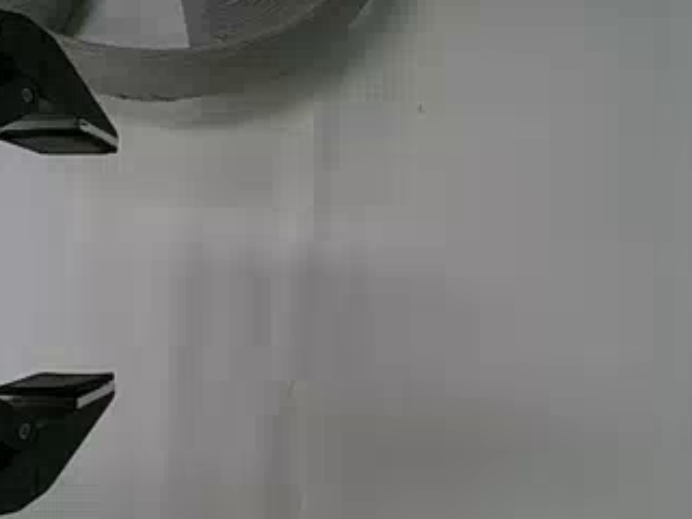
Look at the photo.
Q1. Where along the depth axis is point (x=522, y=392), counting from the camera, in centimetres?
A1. 30.0

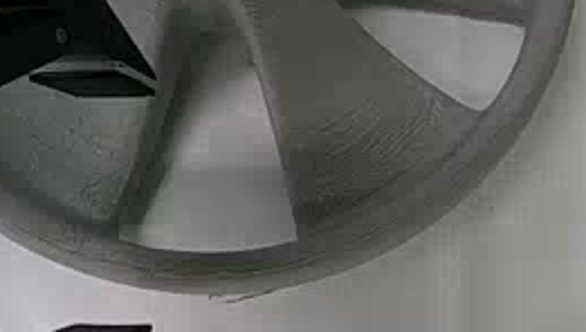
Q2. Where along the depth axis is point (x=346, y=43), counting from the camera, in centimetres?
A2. 20.3

